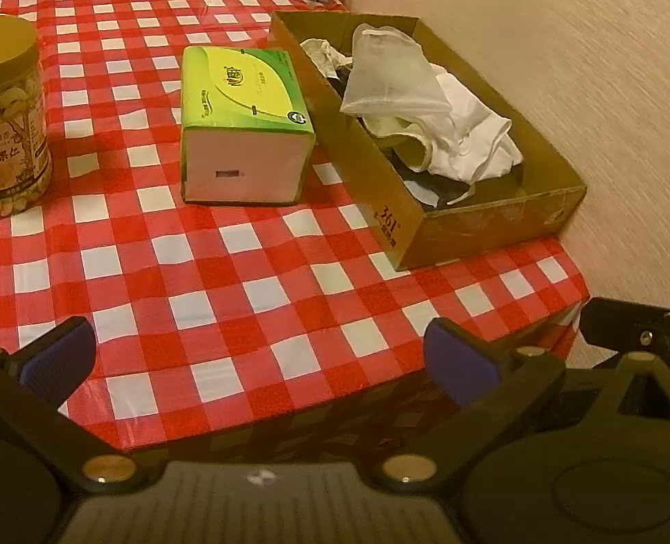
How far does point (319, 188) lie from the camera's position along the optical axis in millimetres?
447

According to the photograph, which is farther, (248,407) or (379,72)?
(379,72)

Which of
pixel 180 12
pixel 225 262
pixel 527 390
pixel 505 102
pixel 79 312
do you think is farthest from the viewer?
pixel 180 12

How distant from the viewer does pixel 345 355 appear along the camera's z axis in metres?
0.347

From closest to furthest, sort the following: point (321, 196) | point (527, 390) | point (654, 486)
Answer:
1. point (654, 486)
2. point (527, 390)
3. point (321, 196)

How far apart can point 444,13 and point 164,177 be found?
40.8 cm

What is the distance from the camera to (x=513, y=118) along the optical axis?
0.515 m

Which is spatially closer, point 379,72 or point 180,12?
point 379,72

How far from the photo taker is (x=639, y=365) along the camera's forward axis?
88 millimetres

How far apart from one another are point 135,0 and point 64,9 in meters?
0.103

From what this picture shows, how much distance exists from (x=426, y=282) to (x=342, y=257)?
71 mm

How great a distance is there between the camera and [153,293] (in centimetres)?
33.5

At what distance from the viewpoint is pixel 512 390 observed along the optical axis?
0.286 feet

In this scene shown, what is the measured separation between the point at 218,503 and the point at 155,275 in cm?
31.0

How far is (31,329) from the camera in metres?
0.291

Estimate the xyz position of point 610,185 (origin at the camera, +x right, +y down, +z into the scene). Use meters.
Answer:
(0.263, -0.071, 0.429)

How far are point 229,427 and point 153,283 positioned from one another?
0.116m

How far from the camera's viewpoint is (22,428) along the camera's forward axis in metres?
0.065

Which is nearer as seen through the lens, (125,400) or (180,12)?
(125,400)

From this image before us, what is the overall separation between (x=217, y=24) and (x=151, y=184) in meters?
0.327

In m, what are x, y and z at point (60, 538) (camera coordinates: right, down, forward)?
(-0.029, 0.032, 0.046)

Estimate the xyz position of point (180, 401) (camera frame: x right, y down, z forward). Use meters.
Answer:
(-0.091, 0.081, 0.294)

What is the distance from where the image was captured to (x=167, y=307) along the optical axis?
0.332 meters
